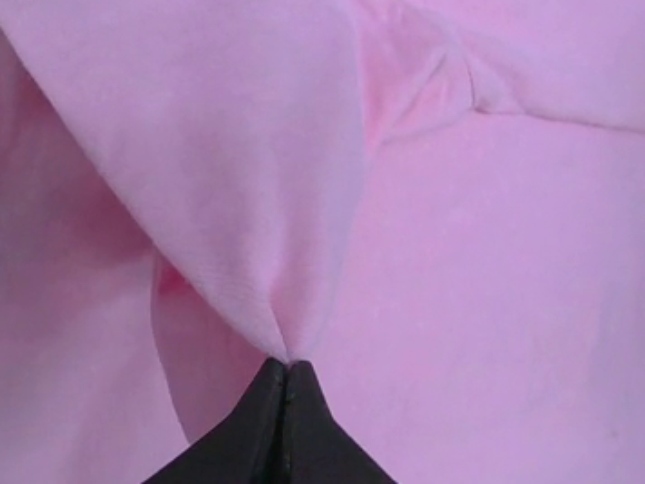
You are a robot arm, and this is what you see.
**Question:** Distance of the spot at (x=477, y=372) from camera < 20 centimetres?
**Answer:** No.

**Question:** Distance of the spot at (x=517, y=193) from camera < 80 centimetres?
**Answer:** Yes.

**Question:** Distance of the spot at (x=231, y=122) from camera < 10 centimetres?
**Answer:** No.

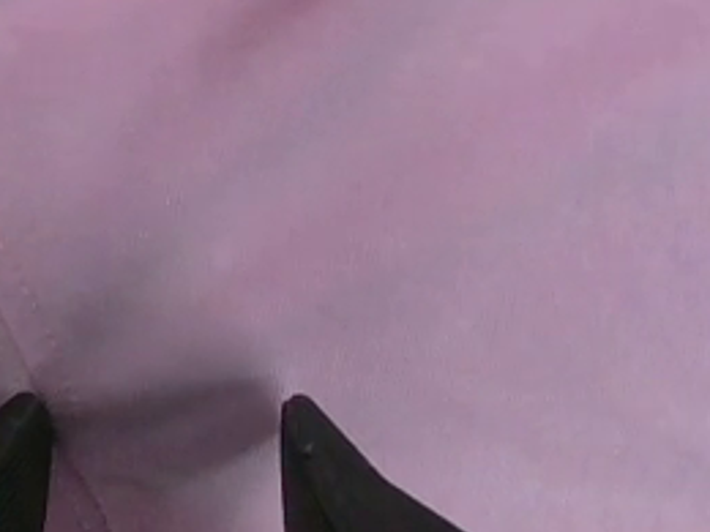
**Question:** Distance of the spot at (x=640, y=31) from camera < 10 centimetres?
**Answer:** No.

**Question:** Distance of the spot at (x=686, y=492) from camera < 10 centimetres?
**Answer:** No.

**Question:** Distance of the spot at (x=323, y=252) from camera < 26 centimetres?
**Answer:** Yes.

